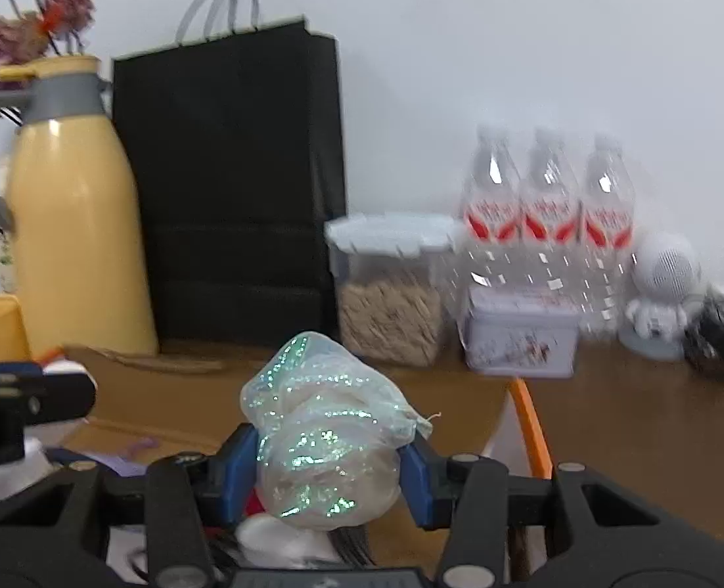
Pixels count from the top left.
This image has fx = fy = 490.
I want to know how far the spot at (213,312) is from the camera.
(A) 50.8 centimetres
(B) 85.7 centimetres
(A)
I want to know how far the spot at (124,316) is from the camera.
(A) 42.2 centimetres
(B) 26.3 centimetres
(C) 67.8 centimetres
(A)
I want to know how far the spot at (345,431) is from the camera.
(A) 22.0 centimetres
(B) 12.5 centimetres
(B)
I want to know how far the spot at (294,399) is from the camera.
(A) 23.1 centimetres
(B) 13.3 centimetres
(B)
